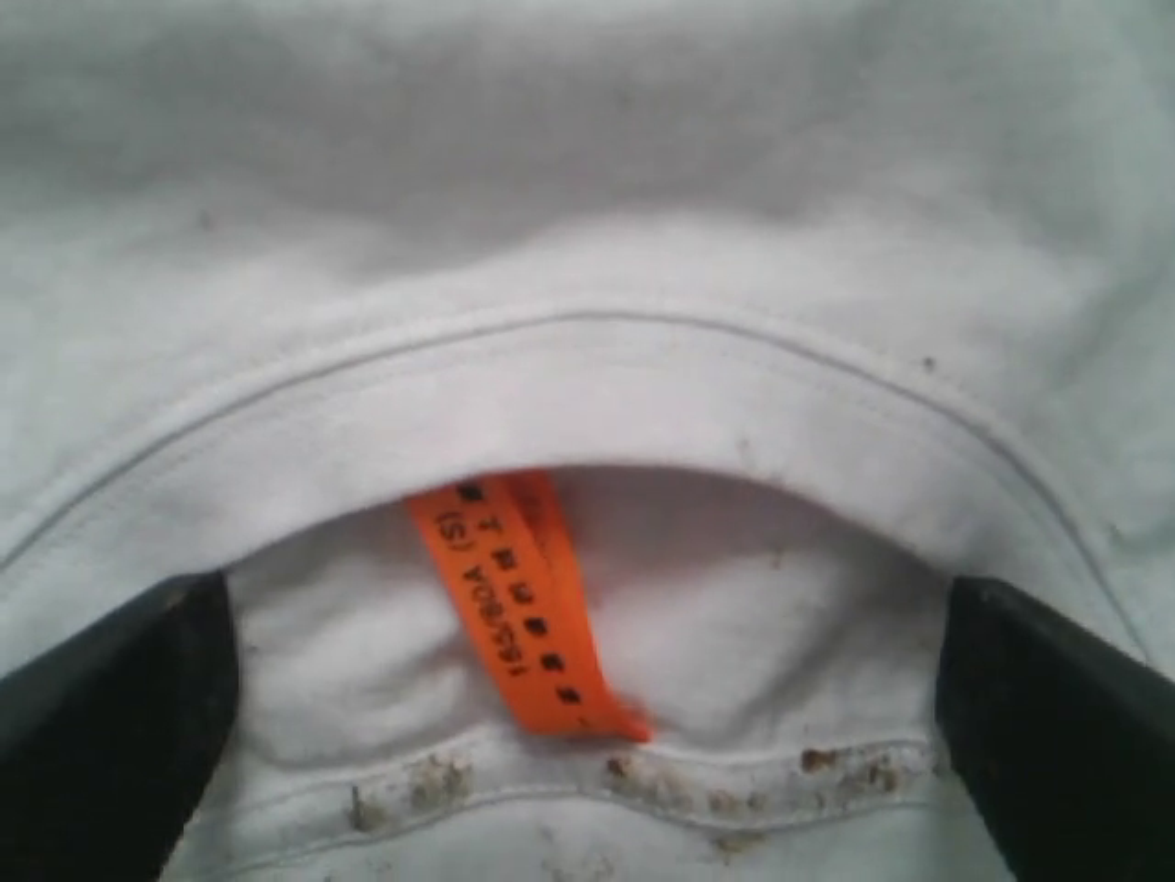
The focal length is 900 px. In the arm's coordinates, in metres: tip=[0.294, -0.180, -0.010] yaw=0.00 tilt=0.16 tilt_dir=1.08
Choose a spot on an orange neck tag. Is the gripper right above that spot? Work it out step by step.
Orange neck tag: at (522, 598)
Where the gripper would land: (596, 636)
Gap right in the image ~ -0.010 m
Gap up in the image ~ 0.005 m
Image right, in the arm's axes = (cos(yaw), sin(yaw)) = (cos(0.00), sin(0.00)) = (1.000, 0.000)
Image up, in the arm's axes = (-sin(yaw), cos(yaw)) = (0.000, 1.000)
Move = gap right * image right + gap up * image up = -0.010 * (1.000, 0.000) + 0.005 * (0.000, 1.000) = (-0.010, 0.005) m
Goal = tip + move = (0.294, -0.180) + (-0.010, 0.005) = (0.284, -0.175) m
Distance to move = sqrt((-0.010)**2 + 0.005**2) = 0.011 m
Lined up (within 0.02 m)? 0.011 < 0.02, so yes
